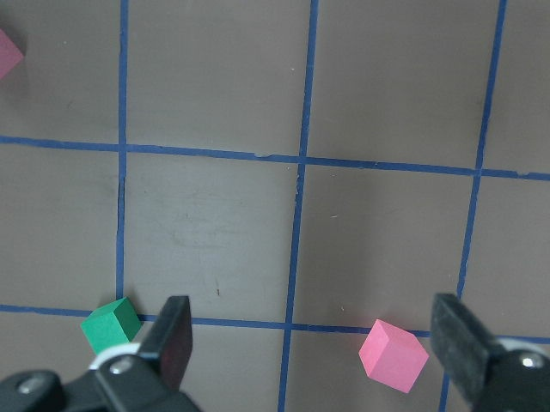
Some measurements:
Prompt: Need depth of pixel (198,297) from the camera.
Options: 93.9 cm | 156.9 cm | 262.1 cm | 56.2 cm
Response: 56.2 cm

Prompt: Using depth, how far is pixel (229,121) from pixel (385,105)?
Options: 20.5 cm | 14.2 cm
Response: 20.5 cm

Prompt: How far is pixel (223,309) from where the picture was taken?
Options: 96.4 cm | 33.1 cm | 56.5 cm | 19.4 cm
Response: 56.5 cm

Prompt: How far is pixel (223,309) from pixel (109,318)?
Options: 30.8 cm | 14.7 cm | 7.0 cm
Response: 14.7 cm

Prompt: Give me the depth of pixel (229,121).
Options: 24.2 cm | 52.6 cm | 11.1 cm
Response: 52.6 cm

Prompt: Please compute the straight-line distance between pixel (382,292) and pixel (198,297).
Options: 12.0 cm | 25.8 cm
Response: 25.8 cm

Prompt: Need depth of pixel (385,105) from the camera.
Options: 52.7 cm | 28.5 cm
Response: 52.7 cm

